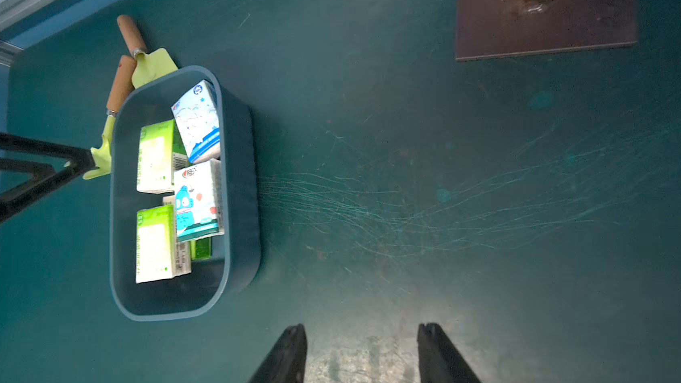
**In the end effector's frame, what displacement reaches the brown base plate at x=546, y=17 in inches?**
right by 7, then up by 4, then forward by 9

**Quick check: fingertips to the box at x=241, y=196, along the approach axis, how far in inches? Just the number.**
8

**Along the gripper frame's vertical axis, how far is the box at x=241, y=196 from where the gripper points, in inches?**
down by 2

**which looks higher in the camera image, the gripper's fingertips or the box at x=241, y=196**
the box at x=241, y=196

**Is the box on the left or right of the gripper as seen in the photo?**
left

